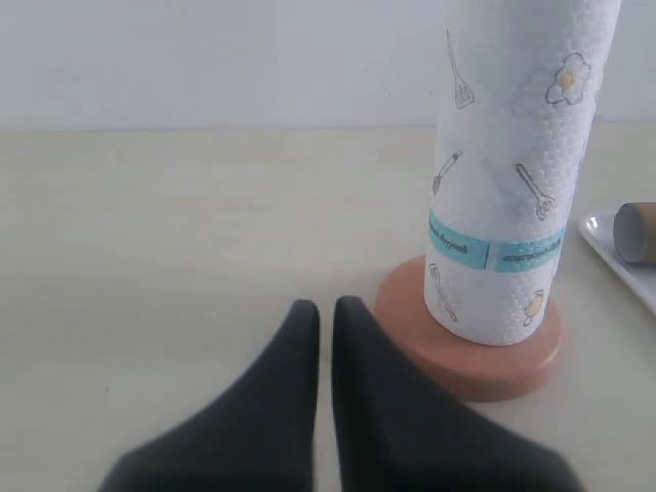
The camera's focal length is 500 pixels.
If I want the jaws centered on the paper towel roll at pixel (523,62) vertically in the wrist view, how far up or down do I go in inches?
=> Up: 2.4 inches.
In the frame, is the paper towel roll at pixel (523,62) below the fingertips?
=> No.
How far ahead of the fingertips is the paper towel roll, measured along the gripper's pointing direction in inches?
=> 4.6 inches.
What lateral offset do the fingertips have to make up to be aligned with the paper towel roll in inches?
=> Right: 3.1 inches.
